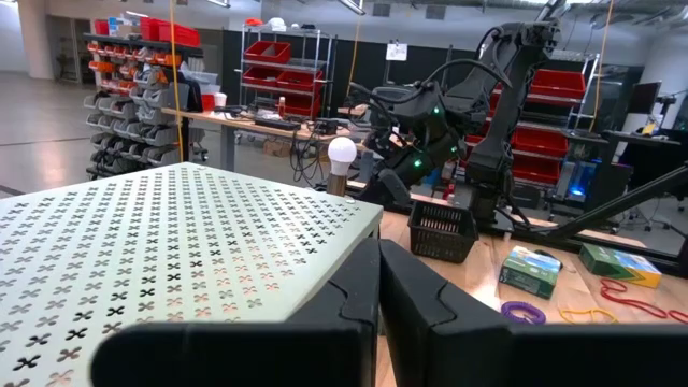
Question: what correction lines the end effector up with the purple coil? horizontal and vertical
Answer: 23.1 centimetres right and 24.0 centimetres down

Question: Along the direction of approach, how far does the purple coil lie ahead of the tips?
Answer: about 28.6 centimetres

